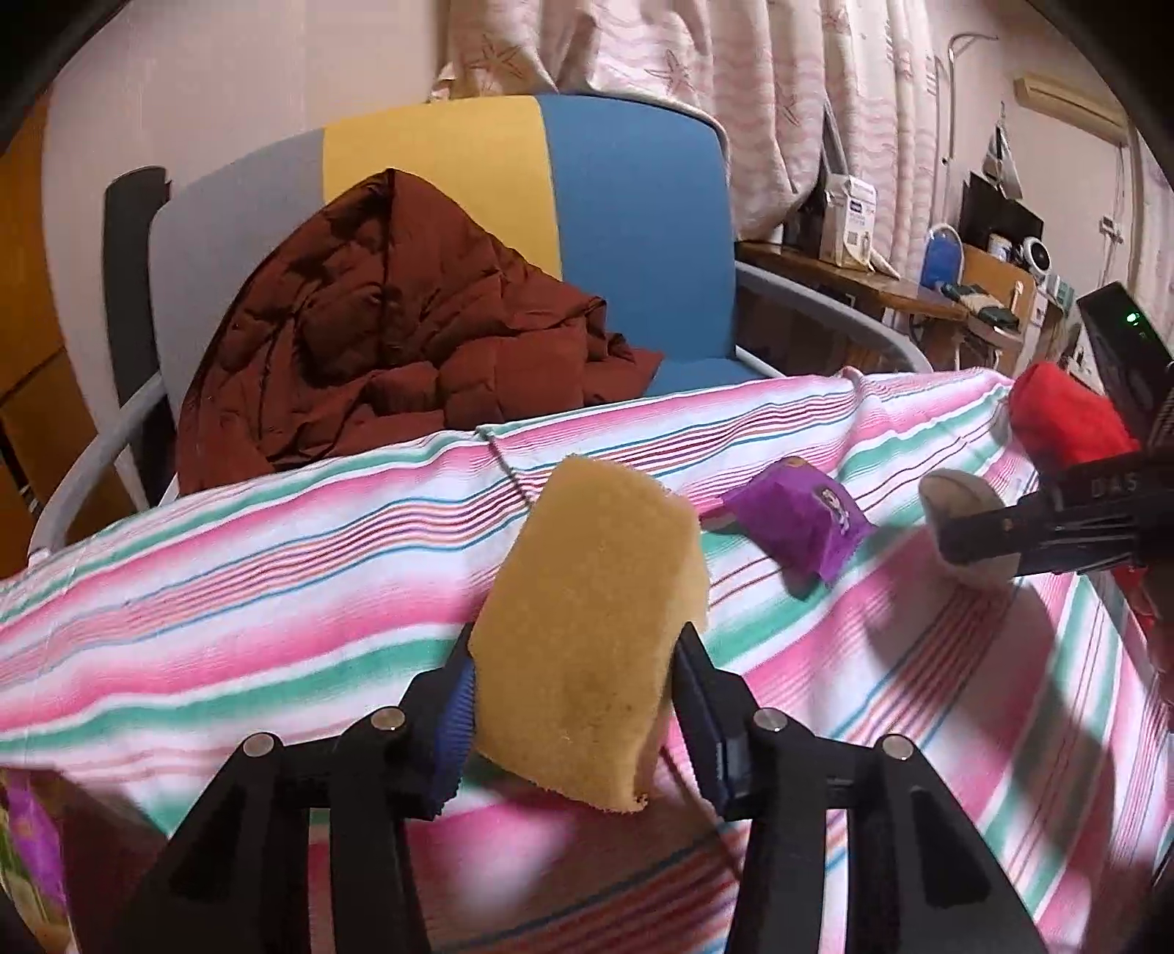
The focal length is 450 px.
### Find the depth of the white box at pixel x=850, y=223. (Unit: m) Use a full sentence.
Along the camera's viewing axis, the white box at pixel x=850, y=223 is 0.740 metres out.

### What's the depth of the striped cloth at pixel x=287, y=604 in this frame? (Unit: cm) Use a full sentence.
From where the picture was taken, the striped cloth at pixel x=287, y=604 is about 15.8 centimetres away.

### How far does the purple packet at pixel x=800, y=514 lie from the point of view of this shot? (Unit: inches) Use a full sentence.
Measured from the camera, the purple packet at pixel x=800, y=514 is 6.5 inches away.

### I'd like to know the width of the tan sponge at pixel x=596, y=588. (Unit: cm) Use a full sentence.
The span of the tan sponge at pixel x=596, y=588 from edge to edge is 4.4 centimetres.

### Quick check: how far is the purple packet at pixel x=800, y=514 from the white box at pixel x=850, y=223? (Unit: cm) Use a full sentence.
The real-world distance between the purple packet at pixel x=800, y=514 and the white box at pixel x=850, y=223 is approximately 103.4 centimetres.

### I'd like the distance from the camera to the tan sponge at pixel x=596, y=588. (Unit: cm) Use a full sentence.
The distance between the lens and the tan sponge at pixel x=596, y=588 is 9.8 centimetres.

